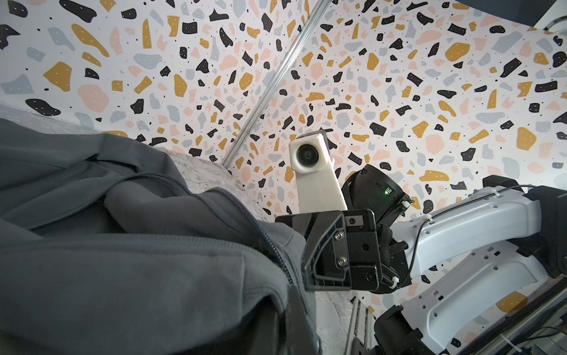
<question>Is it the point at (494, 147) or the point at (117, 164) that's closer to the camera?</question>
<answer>The point at (117, 164)</answer>
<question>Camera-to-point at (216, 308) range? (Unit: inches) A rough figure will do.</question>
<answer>Around 3 inches</answer>
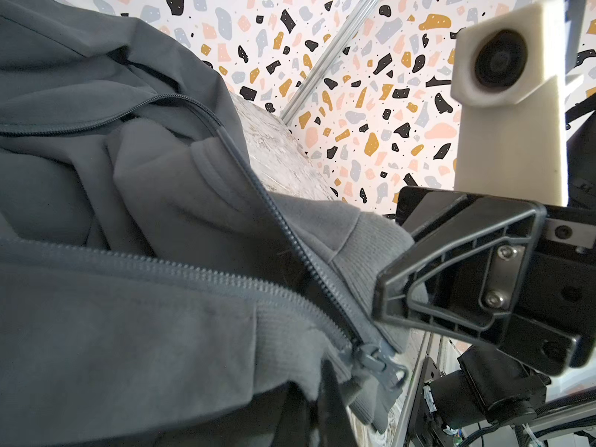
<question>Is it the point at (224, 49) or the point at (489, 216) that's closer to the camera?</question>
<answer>The point at (489, 216)</answer>
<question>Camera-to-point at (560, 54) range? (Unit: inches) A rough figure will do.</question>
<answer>Around 4 inches</answer>
